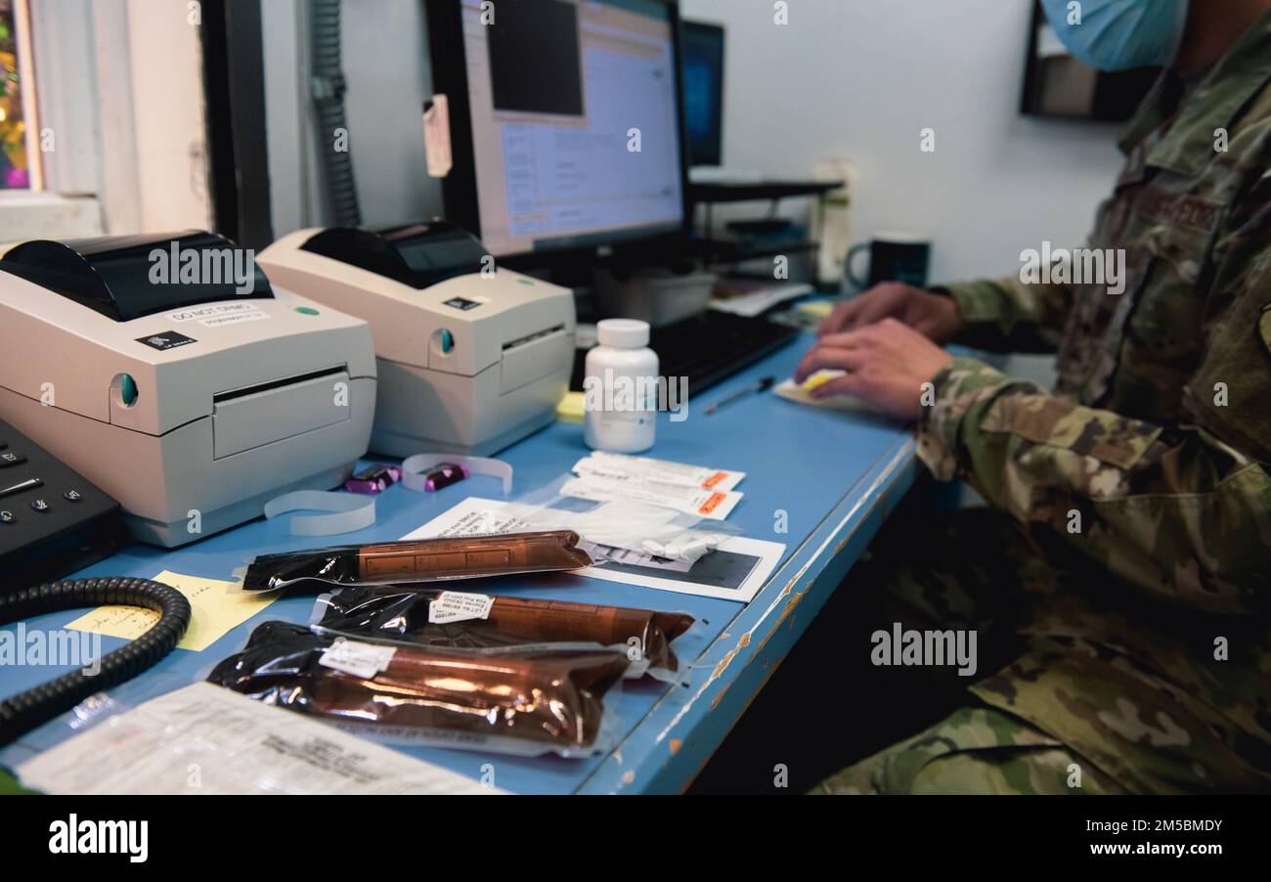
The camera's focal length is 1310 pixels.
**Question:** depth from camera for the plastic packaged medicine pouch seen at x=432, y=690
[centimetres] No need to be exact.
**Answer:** 56 cm

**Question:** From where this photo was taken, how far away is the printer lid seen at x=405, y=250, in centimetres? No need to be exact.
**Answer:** 85 cm

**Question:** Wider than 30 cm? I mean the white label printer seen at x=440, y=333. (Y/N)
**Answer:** N

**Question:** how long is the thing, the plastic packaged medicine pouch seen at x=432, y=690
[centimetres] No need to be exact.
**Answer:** 17 cm

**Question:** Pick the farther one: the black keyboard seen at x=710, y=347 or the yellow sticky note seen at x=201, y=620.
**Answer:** The black keyboard

